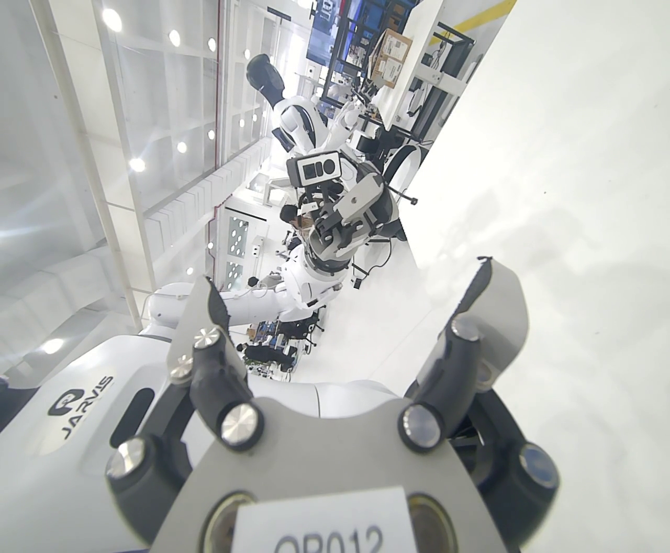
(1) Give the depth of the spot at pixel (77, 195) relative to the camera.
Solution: Estimated at 3.43 m.
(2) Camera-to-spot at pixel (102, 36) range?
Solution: It's roughly 2.61 m from the lens.
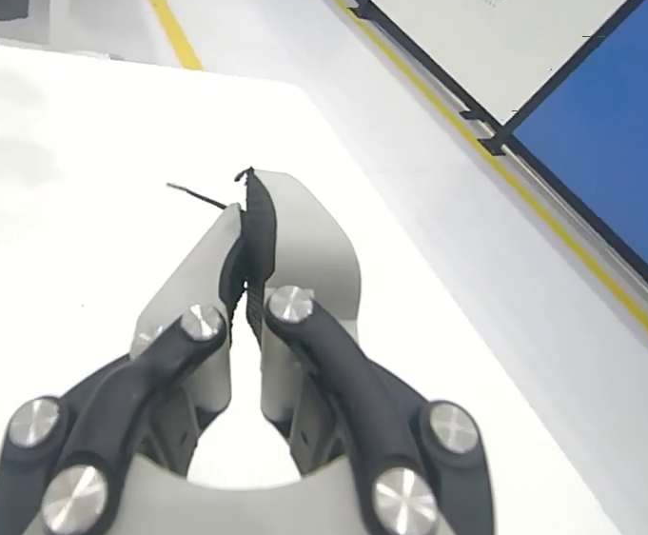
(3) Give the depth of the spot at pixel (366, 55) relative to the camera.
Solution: Estimated at 2.43 m.
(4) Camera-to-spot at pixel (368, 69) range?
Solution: It's roughly 2.33 m from the lens.
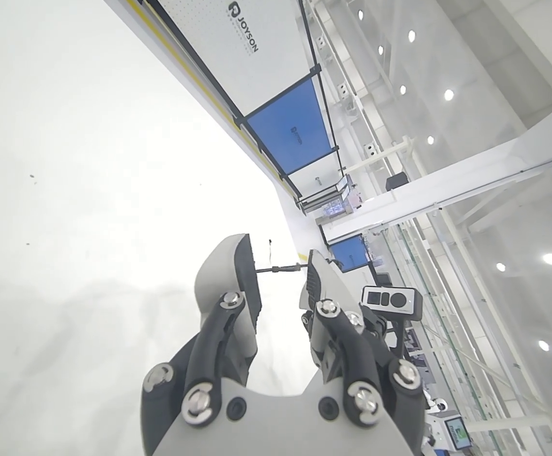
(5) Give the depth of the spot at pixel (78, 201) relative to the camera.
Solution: Estimated at 0.18 m.
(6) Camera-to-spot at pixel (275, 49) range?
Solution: It's roughly 1.96 m from the lens.
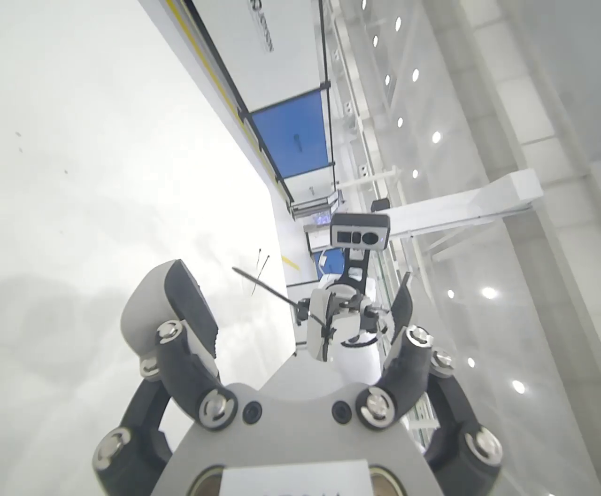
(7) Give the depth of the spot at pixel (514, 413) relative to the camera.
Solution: Estimated at 2.74 m.
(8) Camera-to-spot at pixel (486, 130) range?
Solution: It's roughly 2.67 m from the lens.
